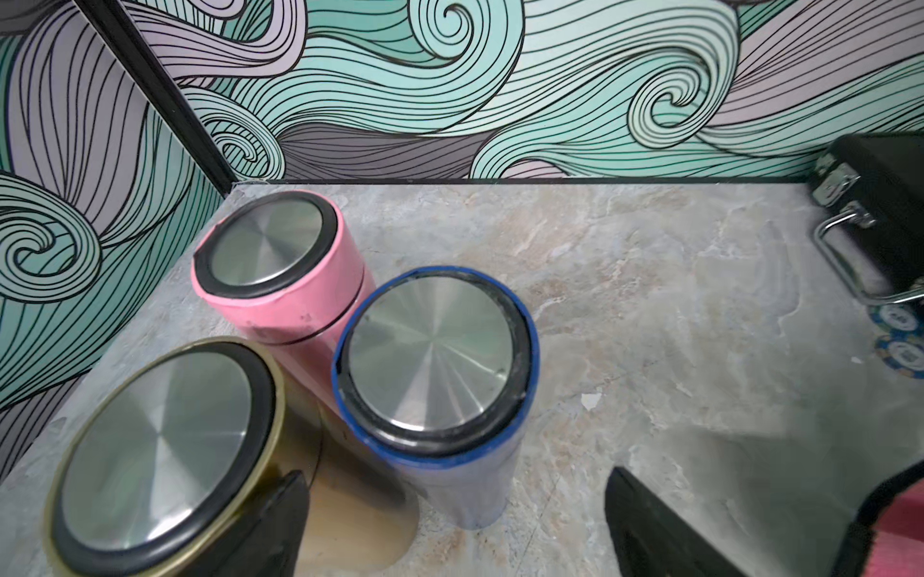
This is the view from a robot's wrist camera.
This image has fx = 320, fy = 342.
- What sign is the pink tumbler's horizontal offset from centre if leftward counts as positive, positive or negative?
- positive
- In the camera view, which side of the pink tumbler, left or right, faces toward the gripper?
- right
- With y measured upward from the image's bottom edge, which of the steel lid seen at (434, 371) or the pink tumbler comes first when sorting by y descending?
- the pink tumbler
